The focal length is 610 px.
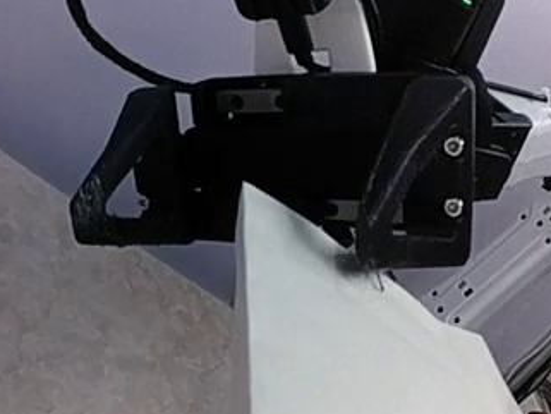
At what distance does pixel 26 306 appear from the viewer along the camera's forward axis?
49.1cm

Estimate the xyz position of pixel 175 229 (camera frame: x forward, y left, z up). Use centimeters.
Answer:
(23.6, 3.9, -0.9)

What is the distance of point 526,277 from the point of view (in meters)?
0.524

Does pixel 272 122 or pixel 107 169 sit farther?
pixel 272 122

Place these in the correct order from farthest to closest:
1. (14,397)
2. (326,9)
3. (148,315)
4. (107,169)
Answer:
(148,315)
(14,397)
(326,9)
(107,169)

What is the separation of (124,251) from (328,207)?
18.58 inches

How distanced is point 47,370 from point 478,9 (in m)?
0.399

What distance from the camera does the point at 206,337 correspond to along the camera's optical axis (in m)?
0.621

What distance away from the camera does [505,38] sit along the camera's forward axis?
2.128ft

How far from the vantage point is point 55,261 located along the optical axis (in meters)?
0.570

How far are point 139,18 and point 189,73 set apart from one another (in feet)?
0.295

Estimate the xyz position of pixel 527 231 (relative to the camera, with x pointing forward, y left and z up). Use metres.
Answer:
(0.525, -0.232, -0.020)

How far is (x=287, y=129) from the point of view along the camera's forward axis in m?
0.234

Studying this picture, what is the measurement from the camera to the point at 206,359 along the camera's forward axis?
58.9cm

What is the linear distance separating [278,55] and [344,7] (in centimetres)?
3.4

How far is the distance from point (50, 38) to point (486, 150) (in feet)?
1.903

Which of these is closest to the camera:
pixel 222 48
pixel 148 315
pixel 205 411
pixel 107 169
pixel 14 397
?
pixel 107 169

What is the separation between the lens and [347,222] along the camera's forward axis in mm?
233

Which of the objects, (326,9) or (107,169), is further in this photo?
(326,9)

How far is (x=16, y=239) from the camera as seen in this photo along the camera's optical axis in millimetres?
559

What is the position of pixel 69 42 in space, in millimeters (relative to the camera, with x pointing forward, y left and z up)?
(703, 252, 206)

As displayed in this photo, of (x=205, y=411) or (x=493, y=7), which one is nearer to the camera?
(x=493, y=7)

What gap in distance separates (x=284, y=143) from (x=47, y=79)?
583 mm
